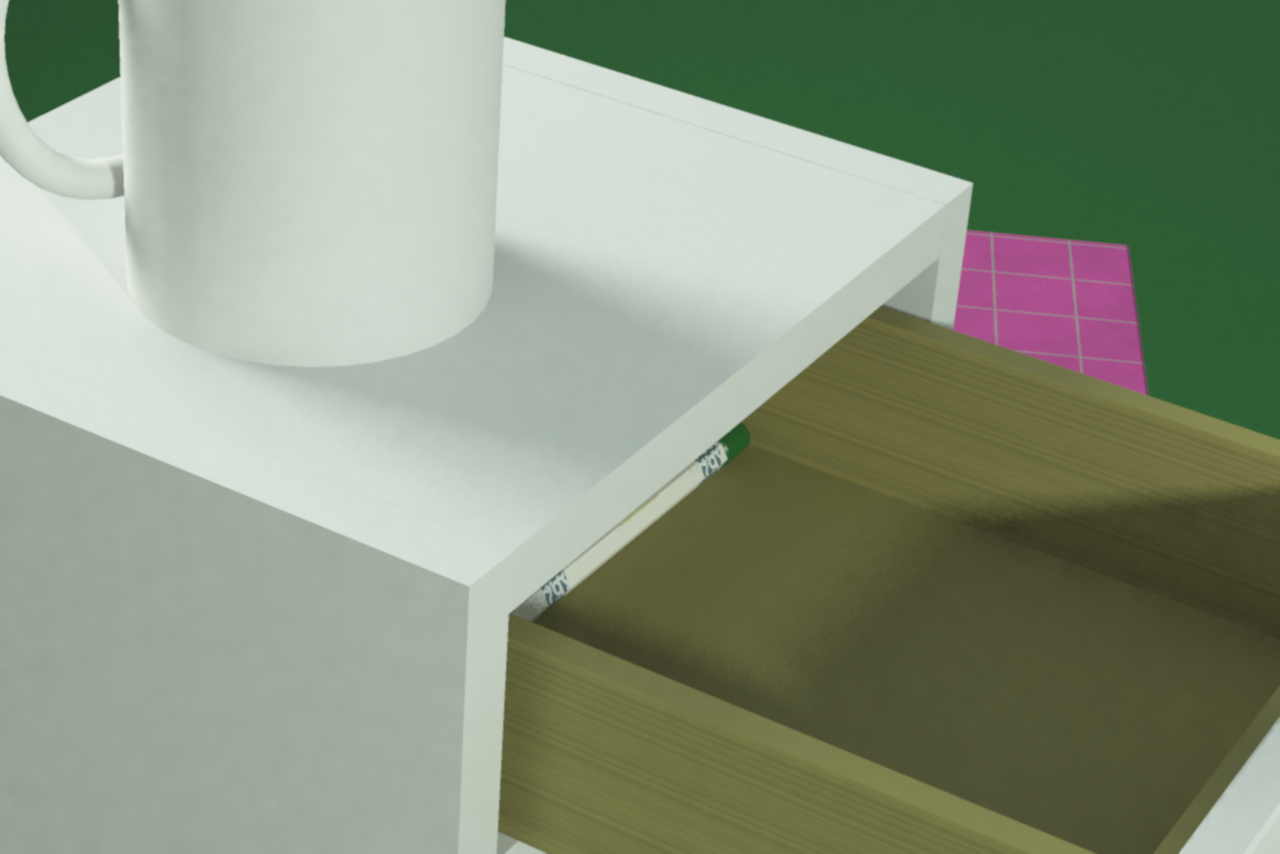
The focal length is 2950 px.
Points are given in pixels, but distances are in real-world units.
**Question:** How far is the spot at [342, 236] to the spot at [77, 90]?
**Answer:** 306.5 cm

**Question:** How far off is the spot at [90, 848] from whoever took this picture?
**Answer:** 72.2 cm

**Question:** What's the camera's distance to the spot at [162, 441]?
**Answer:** 65.6 cm

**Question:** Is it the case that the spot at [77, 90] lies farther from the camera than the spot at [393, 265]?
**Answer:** yes

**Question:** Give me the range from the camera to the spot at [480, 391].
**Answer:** 68.4 cm

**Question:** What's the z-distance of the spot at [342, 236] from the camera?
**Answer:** 67.3 cm

